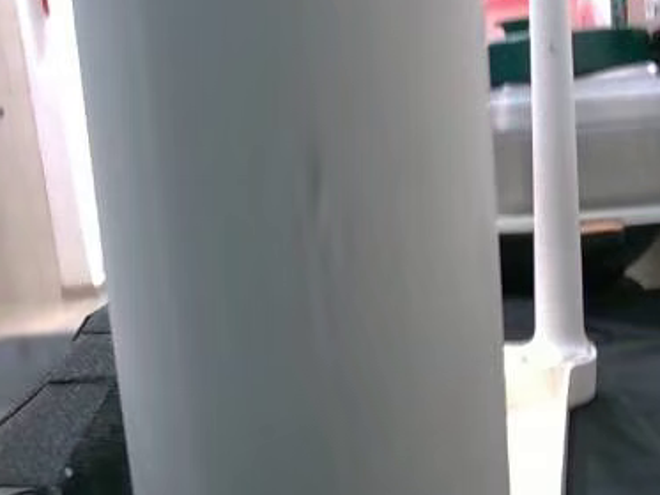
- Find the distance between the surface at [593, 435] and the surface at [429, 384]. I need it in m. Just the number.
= 0.43
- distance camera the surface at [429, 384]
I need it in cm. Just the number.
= 6
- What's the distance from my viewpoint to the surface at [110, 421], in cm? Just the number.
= 7
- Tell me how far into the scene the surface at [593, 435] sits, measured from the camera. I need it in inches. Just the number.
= 18
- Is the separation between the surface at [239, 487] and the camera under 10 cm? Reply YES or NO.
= YES.
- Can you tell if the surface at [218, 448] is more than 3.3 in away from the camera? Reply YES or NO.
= NO.
